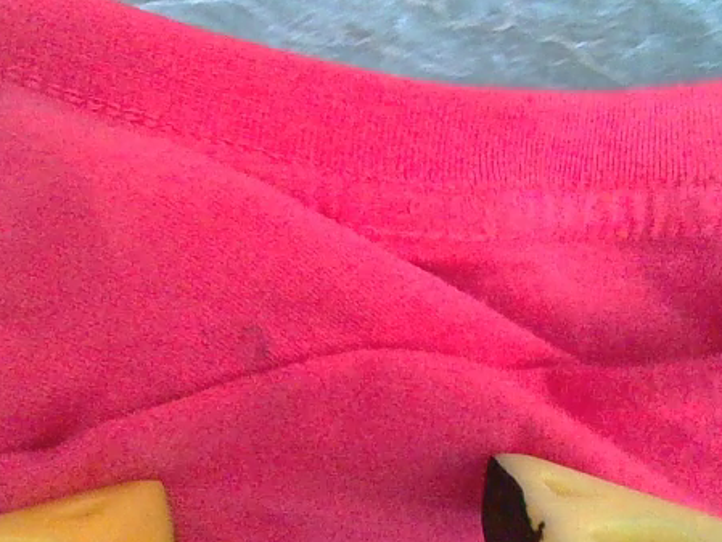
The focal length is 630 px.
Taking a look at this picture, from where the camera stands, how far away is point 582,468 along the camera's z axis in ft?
0.341

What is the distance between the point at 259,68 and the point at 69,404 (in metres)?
0.057

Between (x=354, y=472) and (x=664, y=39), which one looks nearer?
(x=354, y=472)

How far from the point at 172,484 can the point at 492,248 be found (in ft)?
0.206

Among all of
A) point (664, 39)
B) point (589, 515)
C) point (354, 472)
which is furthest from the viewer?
point (664, 39)

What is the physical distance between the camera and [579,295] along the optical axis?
0.367ft

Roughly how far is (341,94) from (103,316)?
51 mm

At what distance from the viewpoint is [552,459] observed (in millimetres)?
103

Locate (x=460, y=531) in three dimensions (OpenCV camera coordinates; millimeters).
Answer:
(16, 41, 102)

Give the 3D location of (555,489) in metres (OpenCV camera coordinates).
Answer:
(0.024, 0.028, 0.082)

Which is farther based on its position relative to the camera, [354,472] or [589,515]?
[354,472]

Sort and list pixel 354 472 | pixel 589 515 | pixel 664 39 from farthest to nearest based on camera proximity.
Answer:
pixel 664 39 → pixel 354 472 → pixel 589 515

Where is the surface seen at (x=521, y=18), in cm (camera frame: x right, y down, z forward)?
(2.8, -4.5, 11.3)

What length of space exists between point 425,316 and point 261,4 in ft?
0.181

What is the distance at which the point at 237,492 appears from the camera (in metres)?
0.092

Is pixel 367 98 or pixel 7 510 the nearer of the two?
pixel 7 510

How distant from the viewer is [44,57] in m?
0.086

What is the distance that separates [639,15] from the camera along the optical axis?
0.400ft

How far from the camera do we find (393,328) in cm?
9.8

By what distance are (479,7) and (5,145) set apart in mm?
80

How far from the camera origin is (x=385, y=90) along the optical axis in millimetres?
104

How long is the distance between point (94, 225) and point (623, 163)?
9.0 centimetres

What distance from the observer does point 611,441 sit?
11.0 centimetres
